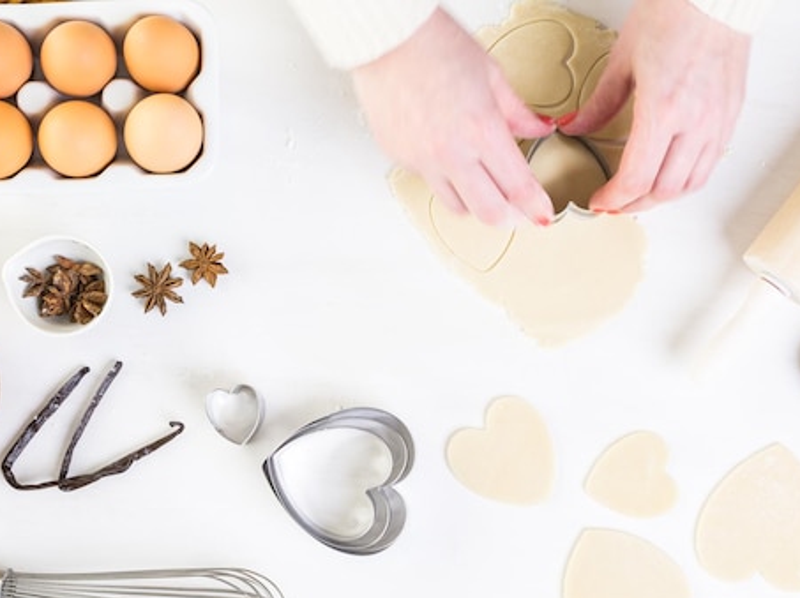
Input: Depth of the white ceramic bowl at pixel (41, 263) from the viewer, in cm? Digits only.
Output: 87.8
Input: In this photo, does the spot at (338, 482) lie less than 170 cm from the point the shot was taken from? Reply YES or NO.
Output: YES
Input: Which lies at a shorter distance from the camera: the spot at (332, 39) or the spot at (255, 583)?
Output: spot at (332, 39)
